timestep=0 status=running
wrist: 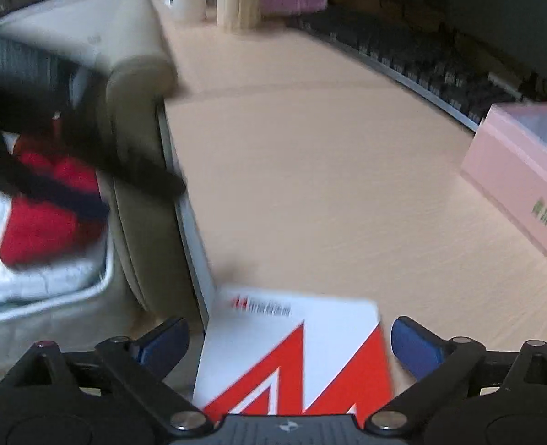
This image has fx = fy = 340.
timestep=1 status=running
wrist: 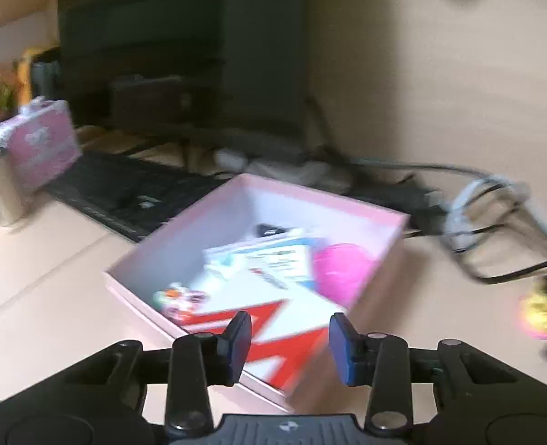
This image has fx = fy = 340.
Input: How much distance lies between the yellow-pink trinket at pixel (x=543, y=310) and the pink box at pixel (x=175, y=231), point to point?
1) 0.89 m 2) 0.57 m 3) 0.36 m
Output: 3
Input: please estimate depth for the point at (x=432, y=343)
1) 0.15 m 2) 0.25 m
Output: 2
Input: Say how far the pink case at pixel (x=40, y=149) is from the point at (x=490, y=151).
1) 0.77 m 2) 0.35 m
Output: 1
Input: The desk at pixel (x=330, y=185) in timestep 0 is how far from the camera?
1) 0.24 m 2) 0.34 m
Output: 1
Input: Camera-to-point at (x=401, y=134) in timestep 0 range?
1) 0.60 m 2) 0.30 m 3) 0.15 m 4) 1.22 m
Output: 2
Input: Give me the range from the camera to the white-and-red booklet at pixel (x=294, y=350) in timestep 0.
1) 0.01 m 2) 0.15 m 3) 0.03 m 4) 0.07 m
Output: 2
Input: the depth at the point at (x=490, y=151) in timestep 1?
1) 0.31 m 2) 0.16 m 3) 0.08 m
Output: 1
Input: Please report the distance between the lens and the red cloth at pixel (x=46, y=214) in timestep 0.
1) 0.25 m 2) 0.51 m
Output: 2
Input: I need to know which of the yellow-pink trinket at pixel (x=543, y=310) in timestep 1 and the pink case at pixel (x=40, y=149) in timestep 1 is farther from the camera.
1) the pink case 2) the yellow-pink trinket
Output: 1
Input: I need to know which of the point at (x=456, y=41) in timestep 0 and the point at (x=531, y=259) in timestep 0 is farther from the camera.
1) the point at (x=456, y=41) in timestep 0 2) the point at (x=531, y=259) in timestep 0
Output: 1
